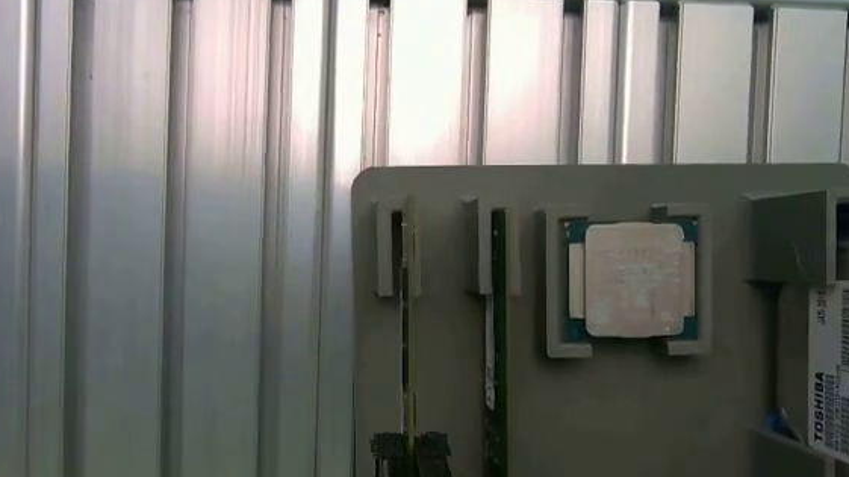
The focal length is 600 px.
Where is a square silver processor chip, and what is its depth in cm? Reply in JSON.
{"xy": [637, 262], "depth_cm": 22.4}
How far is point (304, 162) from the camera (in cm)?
24.2
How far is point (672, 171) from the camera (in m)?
0.239
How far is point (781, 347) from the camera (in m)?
0.231
